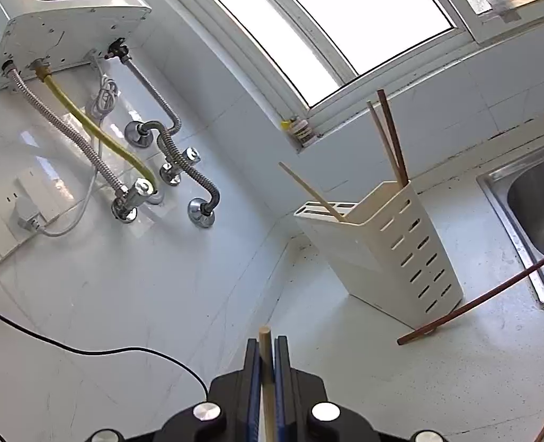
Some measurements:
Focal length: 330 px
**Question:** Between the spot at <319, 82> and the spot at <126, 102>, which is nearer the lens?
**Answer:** spot at <126, 102>

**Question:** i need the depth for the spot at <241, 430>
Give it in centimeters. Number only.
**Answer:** 6.7

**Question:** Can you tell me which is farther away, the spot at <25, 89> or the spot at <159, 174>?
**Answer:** spot at <159, 174>

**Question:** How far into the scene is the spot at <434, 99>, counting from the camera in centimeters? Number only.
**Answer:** 59.3

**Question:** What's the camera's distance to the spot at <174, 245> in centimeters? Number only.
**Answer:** 55.4

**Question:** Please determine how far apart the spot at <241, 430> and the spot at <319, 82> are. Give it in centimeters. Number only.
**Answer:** 80.8

